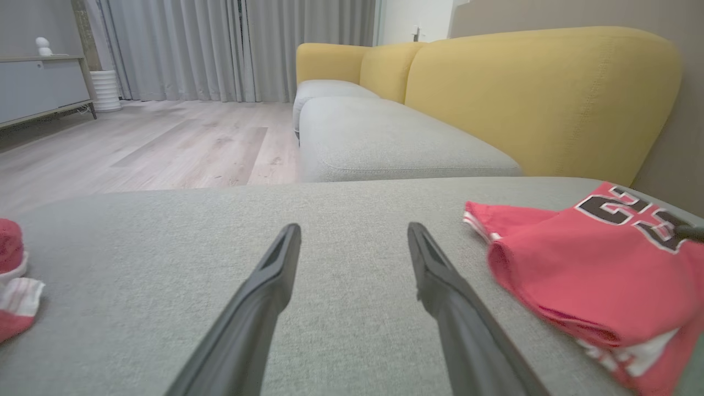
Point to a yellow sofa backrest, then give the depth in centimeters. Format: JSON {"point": [538, 93], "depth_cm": 69.9}
